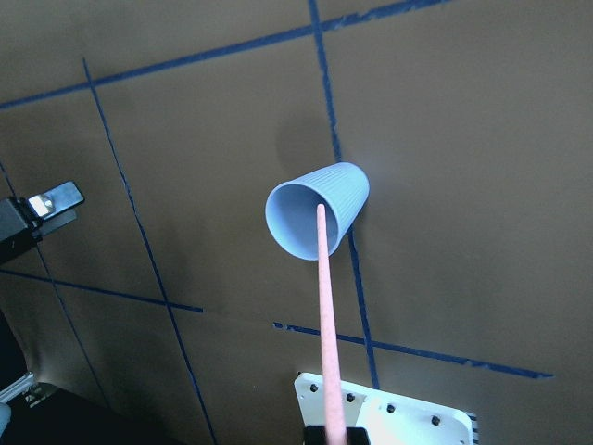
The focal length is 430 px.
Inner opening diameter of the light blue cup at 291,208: 0.076 m
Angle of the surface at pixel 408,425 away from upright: 70 deg
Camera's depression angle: 50 deg
